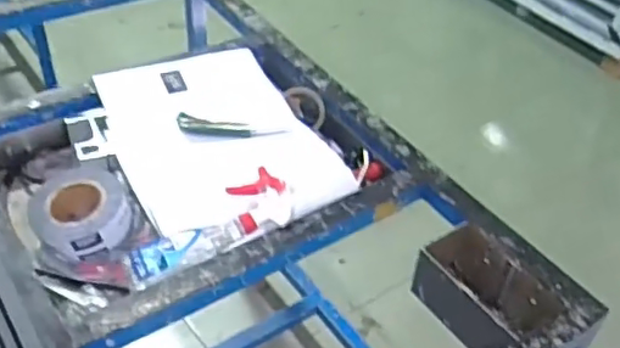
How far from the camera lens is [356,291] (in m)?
2.057

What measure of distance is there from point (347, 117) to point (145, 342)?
3.203 ft

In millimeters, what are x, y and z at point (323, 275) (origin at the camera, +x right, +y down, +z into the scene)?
(42, 319, 2118)

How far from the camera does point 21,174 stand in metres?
1.171

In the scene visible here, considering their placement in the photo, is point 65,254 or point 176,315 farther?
point 65,254

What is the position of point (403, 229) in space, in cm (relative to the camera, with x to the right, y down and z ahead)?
(27.1, 16.0, 194.4)

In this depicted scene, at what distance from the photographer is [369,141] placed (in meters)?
1.214

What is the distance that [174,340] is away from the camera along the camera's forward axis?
1.872 meters

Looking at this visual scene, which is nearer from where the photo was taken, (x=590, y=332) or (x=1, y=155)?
(x=590, y=332)

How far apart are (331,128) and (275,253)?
38.4 cm

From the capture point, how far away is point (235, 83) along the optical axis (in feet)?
4.200

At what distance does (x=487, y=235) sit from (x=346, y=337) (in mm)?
694

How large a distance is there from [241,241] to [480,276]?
1.268ft

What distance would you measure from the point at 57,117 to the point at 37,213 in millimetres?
246

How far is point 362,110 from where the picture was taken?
124.4cm

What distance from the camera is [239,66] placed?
1314 millimetres

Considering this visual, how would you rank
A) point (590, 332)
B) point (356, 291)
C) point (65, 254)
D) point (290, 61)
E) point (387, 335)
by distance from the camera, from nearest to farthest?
point (590, 332) < point (65, 254) < point (290, 61) < point (387, 335) < point (356, 291)

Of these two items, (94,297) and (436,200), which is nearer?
(94,297)

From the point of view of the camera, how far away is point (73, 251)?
101.7cm

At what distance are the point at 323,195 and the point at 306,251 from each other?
0.116 m

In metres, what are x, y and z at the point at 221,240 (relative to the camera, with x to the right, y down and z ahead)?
(-0.128, 0.096, 0.979)

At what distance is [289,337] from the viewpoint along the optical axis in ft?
5.990

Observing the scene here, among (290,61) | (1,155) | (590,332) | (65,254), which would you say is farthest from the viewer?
(290,61)
